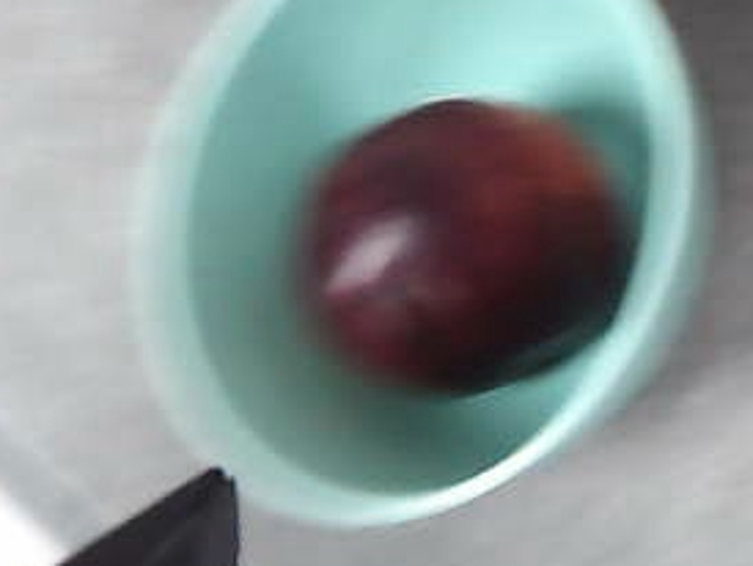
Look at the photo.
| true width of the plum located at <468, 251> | 0.065 metres |
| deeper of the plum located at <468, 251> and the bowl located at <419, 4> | the bowl |
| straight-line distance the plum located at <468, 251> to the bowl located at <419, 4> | 0.074 metres |
